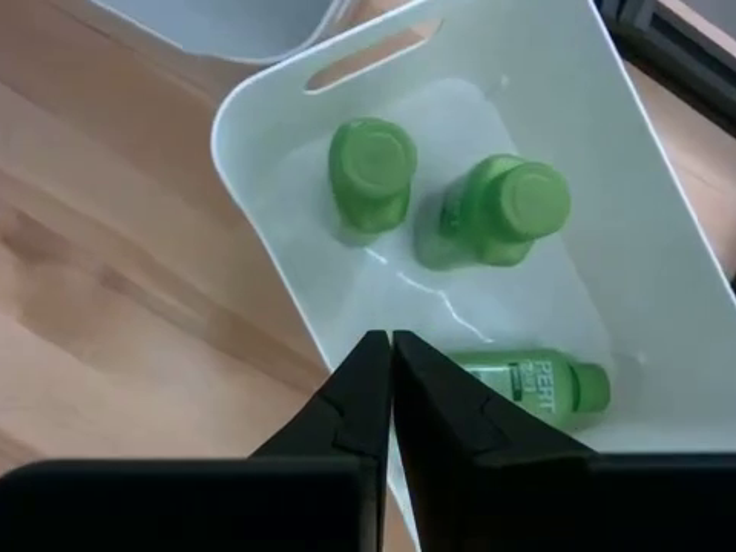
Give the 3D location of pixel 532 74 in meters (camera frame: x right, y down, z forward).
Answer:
(0.069, -0.085, 0.212)

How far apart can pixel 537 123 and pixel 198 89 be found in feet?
0.522

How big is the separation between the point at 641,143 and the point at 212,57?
0.181 metres

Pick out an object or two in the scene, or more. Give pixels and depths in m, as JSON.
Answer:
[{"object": "white tray", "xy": [661, 307], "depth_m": 0.212}]

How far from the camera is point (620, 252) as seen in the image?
0.221 m

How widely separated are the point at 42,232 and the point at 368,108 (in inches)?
6.36

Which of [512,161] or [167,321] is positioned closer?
[512,161]

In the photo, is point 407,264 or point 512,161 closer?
point 512,161

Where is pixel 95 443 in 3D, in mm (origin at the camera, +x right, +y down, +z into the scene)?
(-125, 77, 224)

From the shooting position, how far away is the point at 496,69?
0.233m

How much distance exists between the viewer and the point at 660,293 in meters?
0.209

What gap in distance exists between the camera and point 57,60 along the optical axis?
22.6cm

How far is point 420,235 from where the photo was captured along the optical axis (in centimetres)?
22.9

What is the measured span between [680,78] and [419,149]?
5.45 inches

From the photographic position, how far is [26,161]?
0.223m

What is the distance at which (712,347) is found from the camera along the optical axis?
0.641ft

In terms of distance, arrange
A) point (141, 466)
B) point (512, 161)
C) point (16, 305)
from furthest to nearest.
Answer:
point (16, 305), point (512, 161), point (141, 466)

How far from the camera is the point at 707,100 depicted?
0.844ft
